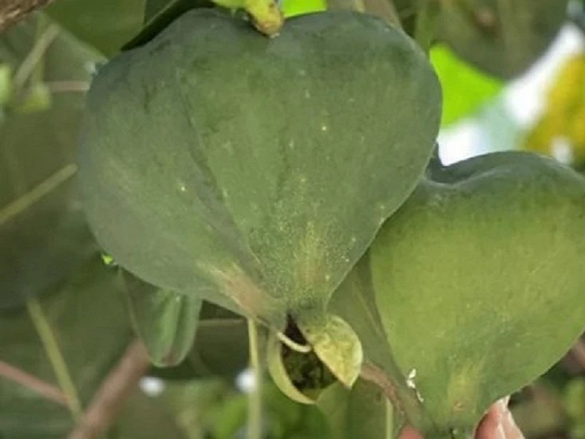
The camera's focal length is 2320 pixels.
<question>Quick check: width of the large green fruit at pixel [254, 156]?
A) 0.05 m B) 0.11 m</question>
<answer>B</answer>
